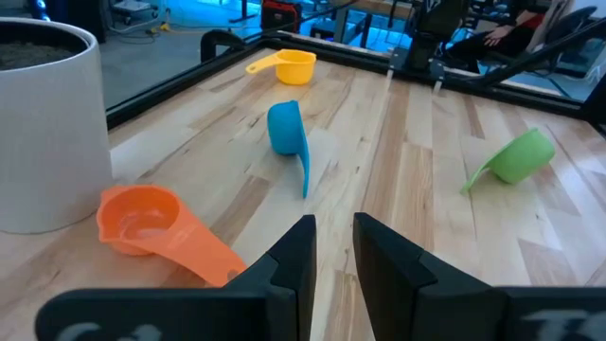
In image coordinates, is the light blue cup located at (285, 122) located right or left of the orange cup located at (148, 223)? Return JSON. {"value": "right"}
Does the white plant pot located at (55, 164) sit left of your fingertips? Return JSON. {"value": true}
If the robot picked up the light blue cup located at (285, 122) and carried it to the white plant pot located at (55, 164), would that object end up farther from the camera or closer to it than where it started? Return JSON. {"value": "closer"}
Picture-wise, is the white plant pot located at (55, 164) up or down from the orange cup located at (148, 223)? Return JSON. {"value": "up"}
